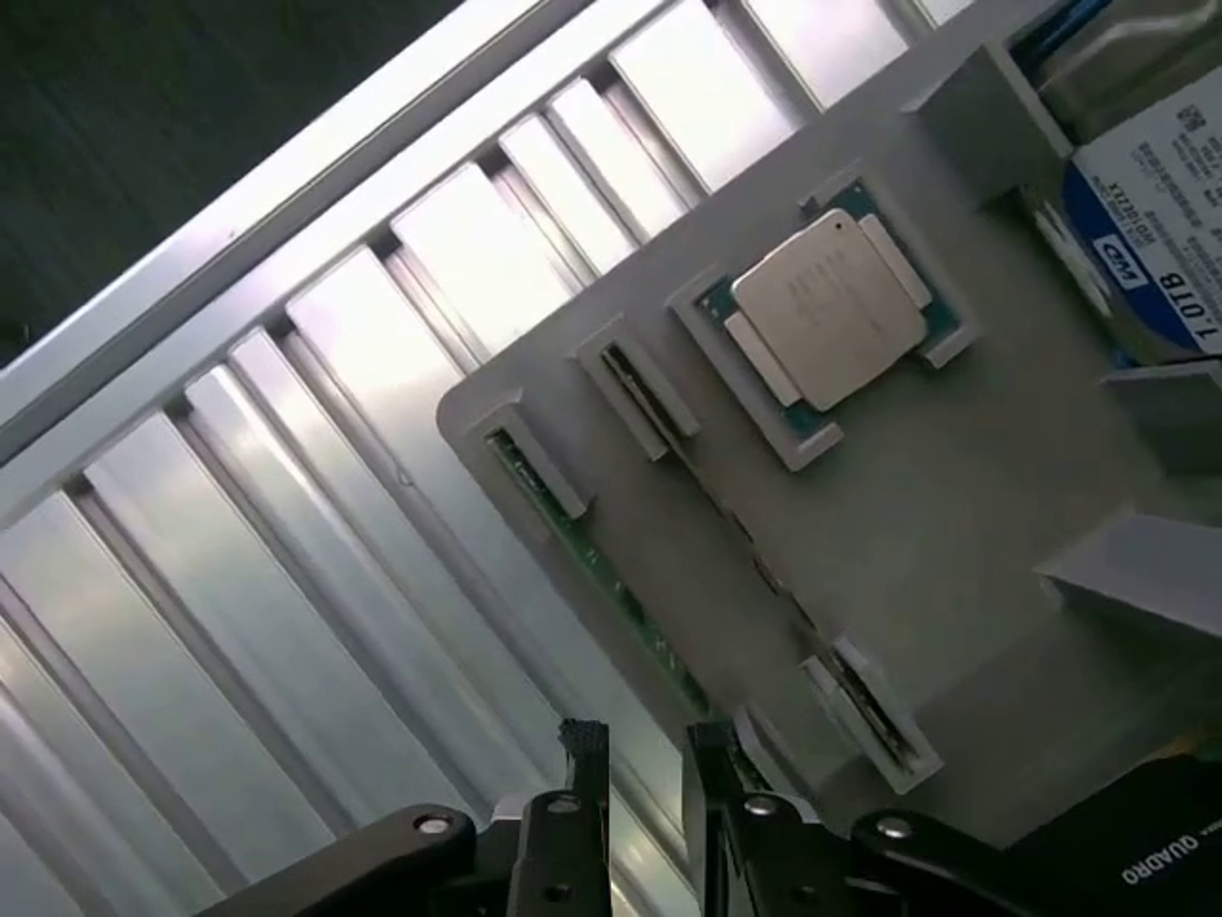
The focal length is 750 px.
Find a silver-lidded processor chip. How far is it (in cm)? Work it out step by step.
Pixel: (831, 308)
Edge pixels: (784, 243), (878, 376)
Apparent size = √((878 − 784)² + (376 − 243)²) = 163 px
Physical size ≈ 4.3 cm
Depth = focal length × physical size / apparent size = 750 × 4.3 / 163 = 19.8 cm
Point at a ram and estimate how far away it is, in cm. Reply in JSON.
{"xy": [608, 579], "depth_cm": 20.2}
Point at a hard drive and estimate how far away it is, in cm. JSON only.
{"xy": [1146, 251], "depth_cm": 17.4}
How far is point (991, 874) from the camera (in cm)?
9.0
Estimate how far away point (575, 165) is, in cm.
21.9
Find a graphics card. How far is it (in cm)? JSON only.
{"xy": [1165, 849], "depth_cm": 17.1}
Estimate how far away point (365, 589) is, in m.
0.227
